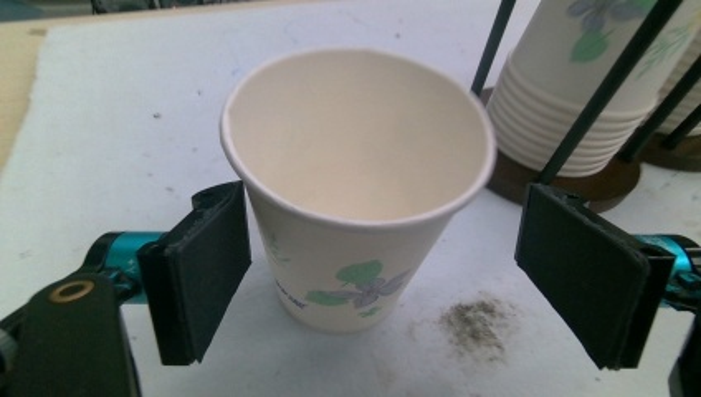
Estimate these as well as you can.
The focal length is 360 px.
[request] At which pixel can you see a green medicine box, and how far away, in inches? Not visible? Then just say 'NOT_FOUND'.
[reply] NOT_FOUND
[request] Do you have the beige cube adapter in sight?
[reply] no
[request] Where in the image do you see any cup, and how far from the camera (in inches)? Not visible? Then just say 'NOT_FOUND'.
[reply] 356,205, 5 inches
